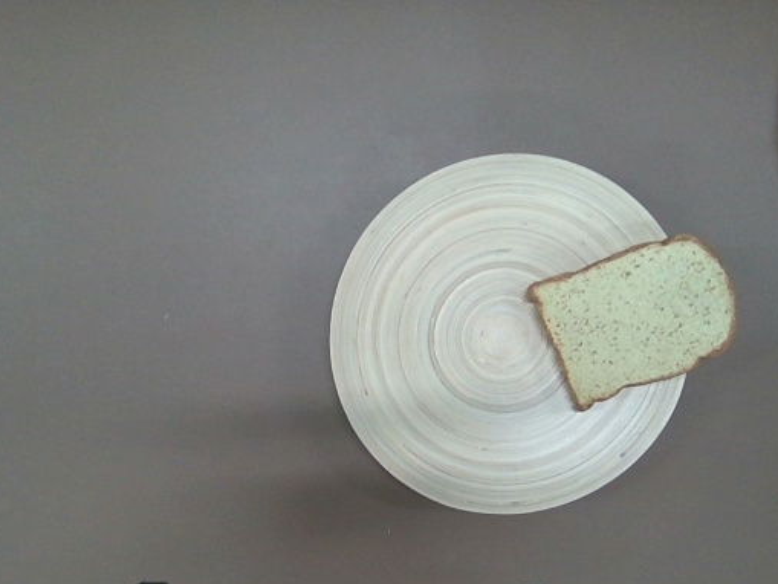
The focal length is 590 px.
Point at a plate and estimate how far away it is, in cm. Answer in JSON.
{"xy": [447, 373], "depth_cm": 52.0}
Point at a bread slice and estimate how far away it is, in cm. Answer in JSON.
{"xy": [633, 320], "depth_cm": 47.6}
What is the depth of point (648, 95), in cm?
49.4
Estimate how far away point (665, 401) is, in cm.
49.7
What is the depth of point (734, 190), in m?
0.506
